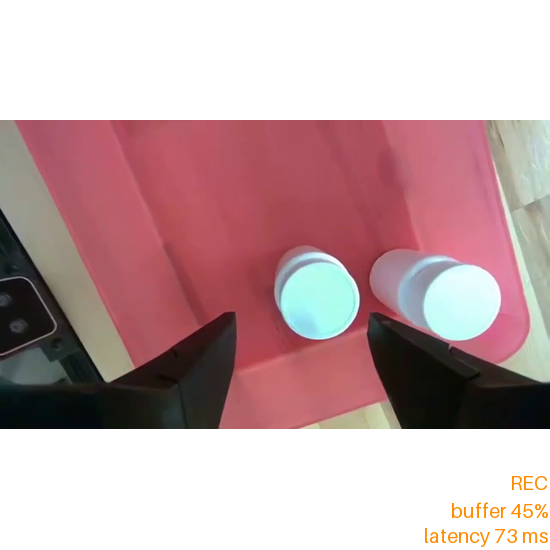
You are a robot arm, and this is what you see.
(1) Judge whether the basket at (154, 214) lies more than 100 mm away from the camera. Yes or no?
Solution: Yes.
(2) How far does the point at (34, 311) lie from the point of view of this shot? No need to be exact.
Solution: 180 mm.
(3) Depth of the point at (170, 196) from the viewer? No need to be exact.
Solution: 190 mm.
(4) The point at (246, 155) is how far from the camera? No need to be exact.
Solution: 186 mm.
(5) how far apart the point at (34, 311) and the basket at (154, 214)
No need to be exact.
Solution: 100 mm.
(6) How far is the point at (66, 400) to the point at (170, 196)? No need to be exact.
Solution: 176 mm.
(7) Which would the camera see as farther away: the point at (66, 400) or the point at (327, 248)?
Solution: The point at (327, 248).
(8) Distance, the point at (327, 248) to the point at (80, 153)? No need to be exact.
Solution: 178 mm.
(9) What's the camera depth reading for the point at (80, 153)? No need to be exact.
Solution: 184 mm.
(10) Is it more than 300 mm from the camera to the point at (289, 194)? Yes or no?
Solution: No.
